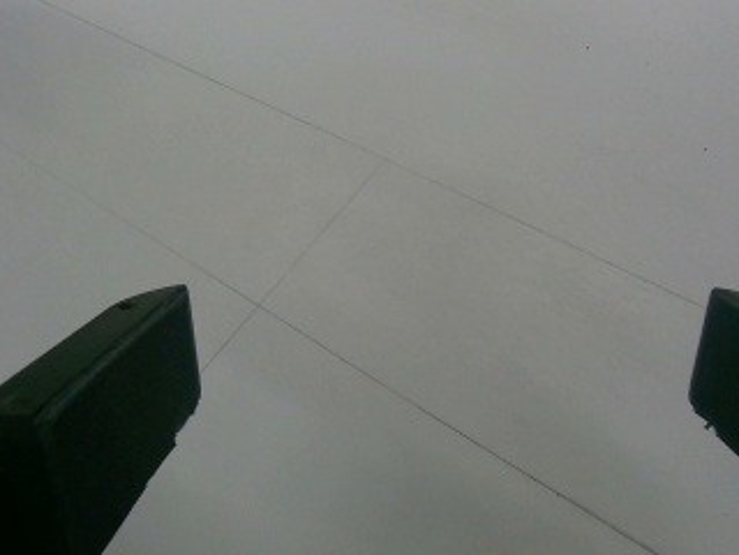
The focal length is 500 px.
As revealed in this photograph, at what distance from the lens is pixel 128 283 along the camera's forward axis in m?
0.220

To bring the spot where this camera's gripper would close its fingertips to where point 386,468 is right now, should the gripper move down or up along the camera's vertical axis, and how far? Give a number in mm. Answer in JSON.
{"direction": "down", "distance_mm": 60}

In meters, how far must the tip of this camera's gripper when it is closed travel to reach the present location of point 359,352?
0.088

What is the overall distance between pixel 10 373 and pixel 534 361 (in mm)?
203

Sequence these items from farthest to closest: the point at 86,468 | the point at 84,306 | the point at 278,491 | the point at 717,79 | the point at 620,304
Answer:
the point at 717,79, the point at 84,306, the point at 620,304, the point at 278,491, the point at 86,468

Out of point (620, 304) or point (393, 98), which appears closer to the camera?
point (620, 304)

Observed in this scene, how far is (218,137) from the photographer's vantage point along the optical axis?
0.258 meters

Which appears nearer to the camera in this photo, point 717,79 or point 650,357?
point 650,357

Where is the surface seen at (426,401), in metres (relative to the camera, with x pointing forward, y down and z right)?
(0.183, 0.045, 0.021)

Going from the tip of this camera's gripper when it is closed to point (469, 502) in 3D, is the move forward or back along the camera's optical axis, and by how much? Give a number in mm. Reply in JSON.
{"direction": "forward", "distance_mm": 54}

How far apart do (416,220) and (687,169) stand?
12.9 centimetres

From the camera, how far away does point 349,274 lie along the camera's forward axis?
21.2 cm

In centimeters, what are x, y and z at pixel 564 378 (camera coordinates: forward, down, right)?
(18.3, 3.7, 7.2)

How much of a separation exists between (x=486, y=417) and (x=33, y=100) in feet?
0.952

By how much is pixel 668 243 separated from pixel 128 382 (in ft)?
0.693

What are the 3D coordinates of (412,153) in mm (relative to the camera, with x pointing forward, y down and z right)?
(242, -60, 21)

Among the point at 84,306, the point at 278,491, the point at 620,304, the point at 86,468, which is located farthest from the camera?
the point at 84,306

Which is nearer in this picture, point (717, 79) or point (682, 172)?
point (682, 172)

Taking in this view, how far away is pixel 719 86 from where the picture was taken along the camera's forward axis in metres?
0.248

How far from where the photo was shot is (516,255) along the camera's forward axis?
0.688ft

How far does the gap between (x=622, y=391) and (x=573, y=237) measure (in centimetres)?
6.8

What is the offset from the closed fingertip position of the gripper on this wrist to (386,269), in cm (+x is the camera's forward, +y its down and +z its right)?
(10.0, -1.0, -0.7)

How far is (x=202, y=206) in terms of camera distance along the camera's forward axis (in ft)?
0.776

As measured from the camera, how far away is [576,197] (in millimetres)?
222

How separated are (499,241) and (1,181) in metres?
0.243

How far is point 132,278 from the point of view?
220 mm

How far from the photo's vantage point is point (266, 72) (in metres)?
0.280
